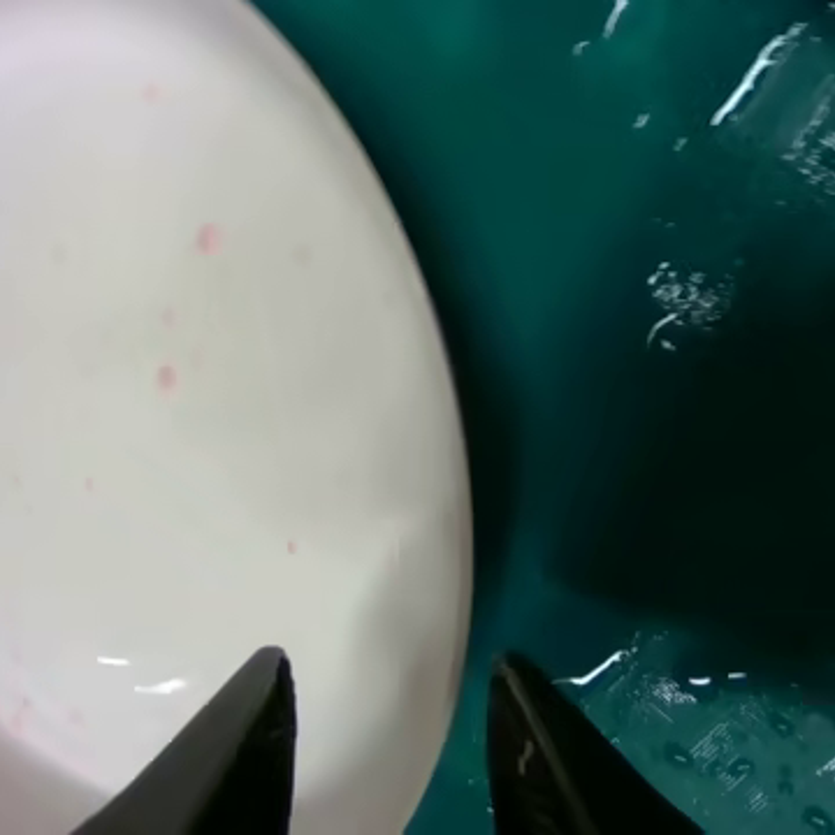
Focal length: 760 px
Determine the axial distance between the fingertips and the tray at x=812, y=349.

Approx. 18mm.

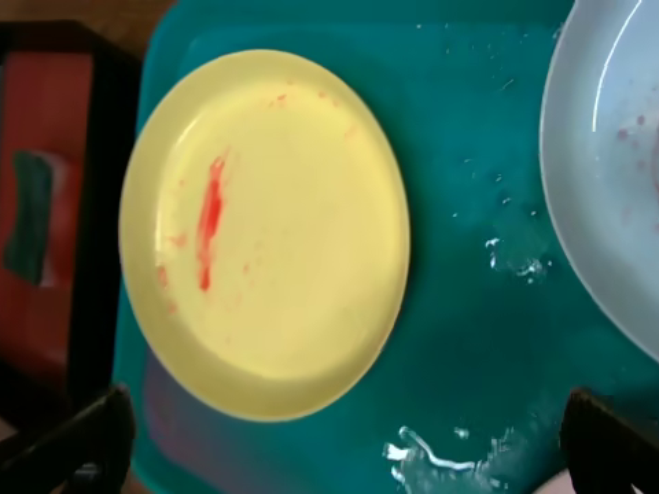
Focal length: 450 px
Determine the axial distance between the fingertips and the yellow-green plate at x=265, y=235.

Approx. 152mm.

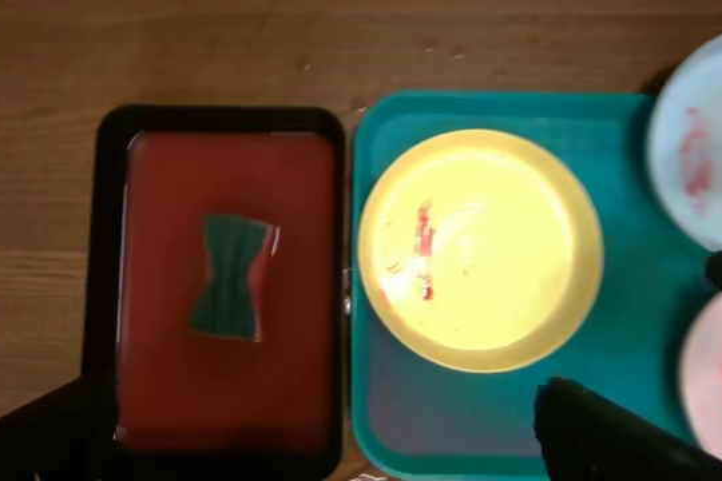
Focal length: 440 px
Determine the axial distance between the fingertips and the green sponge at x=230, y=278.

Approx. 209mm.

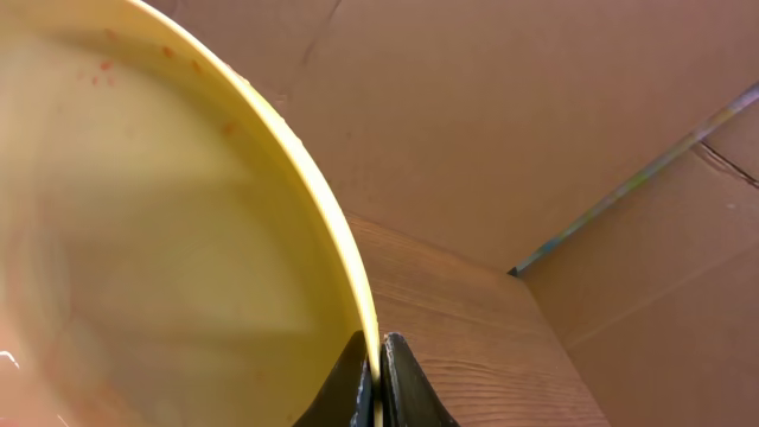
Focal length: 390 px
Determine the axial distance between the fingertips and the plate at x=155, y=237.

Approx. 37mm.

